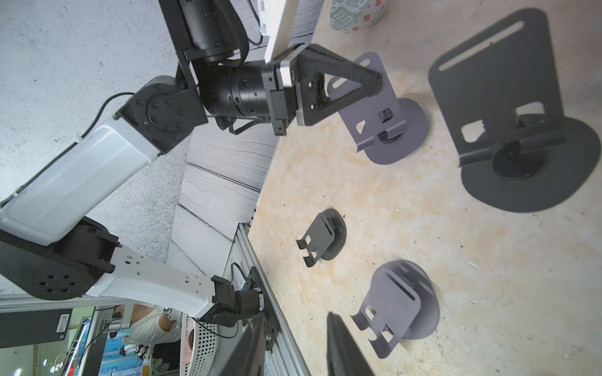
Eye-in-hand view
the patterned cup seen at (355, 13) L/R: right
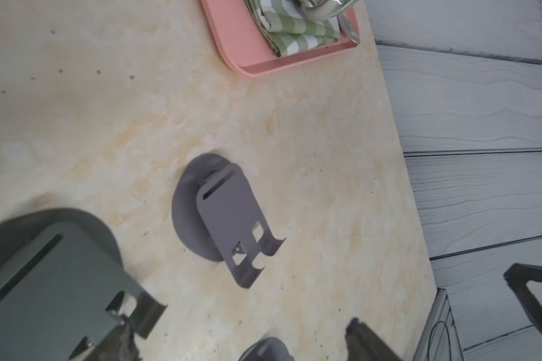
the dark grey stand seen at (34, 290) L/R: left
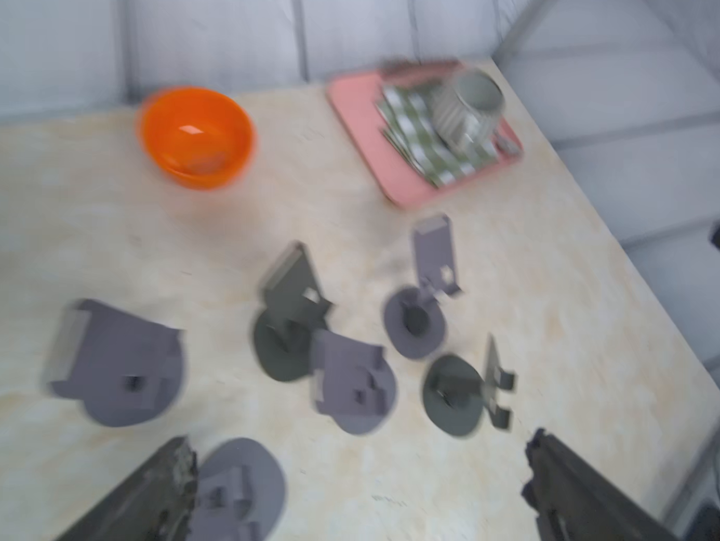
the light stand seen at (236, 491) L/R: left
